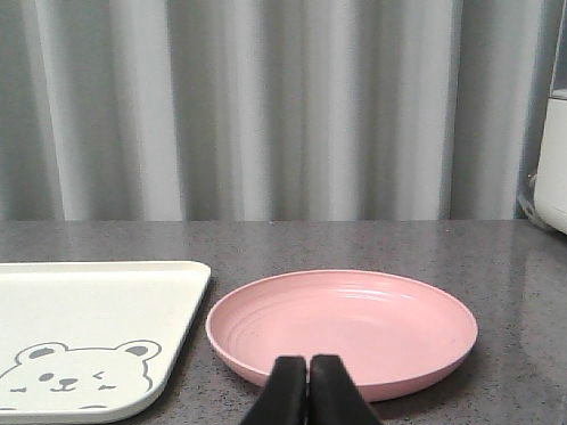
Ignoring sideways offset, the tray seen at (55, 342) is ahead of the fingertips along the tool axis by 28.6 centimeters.
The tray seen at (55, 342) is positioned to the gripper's left.
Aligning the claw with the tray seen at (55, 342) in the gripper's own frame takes 19.3 centimeters to the left and 14.8 centimeters down.
